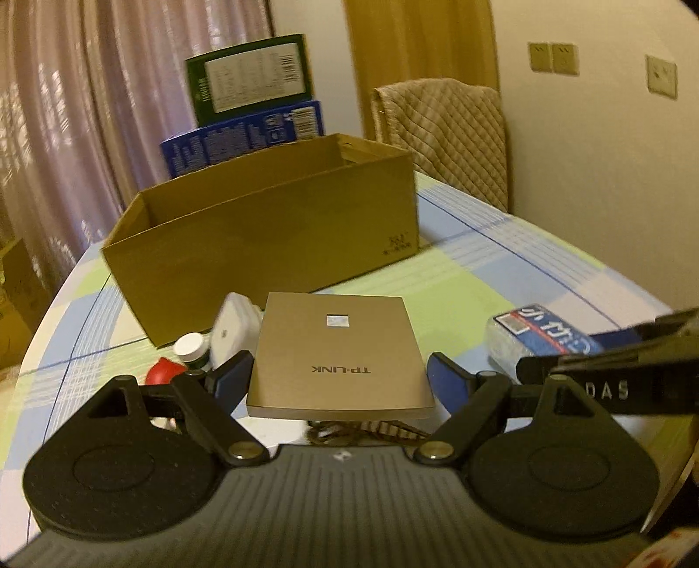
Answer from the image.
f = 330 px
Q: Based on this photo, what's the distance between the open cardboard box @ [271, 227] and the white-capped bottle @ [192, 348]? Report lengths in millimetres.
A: The 3D distance between the open cardboard box @ [271, 227] and the white-capped bottle @ [192, 348] comes to 134 millimetres.
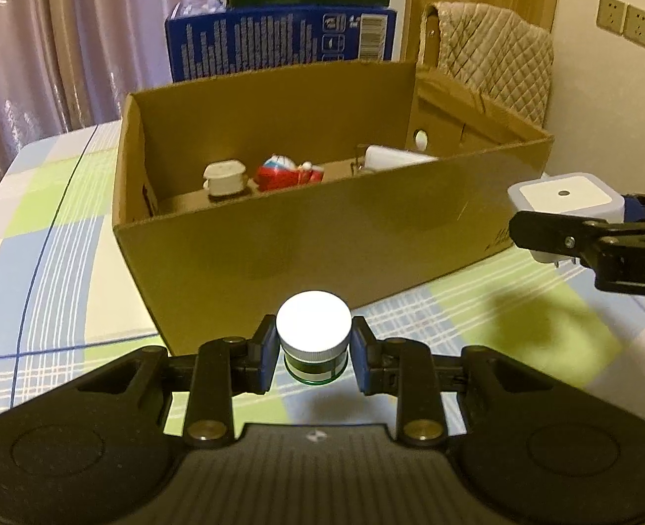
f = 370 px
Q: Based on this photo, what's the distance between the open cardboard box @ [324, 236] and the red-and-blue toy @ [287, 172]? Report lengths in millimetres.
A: The 3D distance between the open cardboard box @ [324, 236] and the red-and-blue toy @ [287, 172] comes to 162 millimetres.
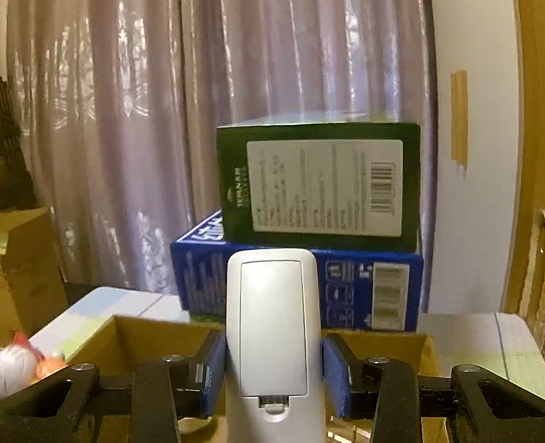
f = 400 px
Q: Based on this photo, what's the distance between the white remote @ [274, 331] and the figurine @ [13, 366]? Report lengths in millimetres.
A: The 3D distance between the white remote @ [274, 331] and the figurine @ [13, 366] comes to 180 millimetres.
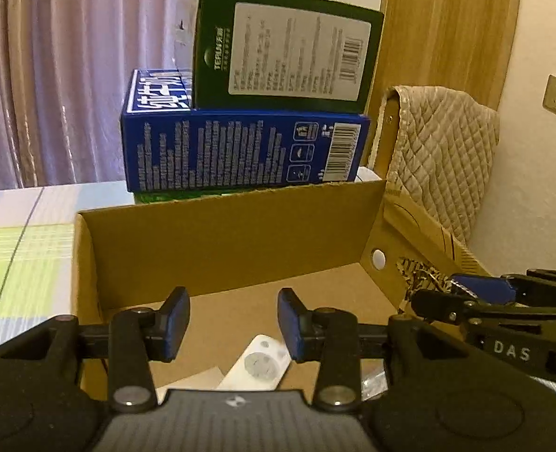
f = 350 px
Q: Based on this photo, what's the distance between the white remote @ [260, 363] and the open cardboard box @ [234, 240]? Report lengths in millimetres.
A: The 3D distance between the white remote @ [260, 363] and the open cardboard box @ [234, 240] comes to 123 millimetres.
